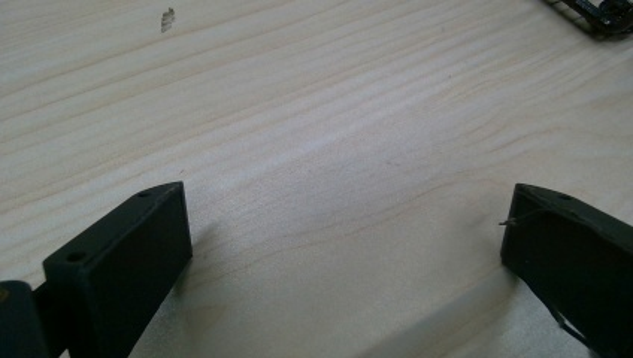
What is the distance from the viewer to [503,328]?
0.086 m

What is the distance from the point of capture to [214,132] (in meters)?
0.116

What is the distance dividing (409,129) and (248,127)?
58mm

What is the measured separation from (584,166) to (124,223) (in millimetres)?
135

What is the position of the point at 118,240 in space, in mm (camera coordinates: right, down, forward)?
(-38, 12, 61)

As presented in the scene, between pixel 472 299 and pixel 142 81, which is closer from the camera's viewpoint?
pixel 472 299

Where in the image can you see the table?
(314, 134)

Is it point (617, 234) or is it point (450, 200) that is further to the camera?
point (450, 200)

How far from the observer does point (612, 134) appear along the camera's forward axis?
111mm

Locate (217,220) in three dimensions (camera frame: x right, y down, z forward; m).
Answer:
(-0.031, 0.013, 0.102)

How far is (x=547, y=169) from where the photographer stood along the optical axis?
0.107 meters

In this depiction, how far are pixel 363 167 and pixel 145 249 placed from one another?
69mm

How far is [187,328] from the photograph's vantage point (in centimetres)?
8.6

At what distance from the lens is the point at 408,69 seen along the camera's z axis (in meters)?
0.129

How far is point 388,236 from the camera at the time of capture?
0.098m

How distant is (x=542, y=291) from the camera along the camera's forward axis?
7.3cm

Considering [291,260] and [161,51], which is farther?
[161,51]
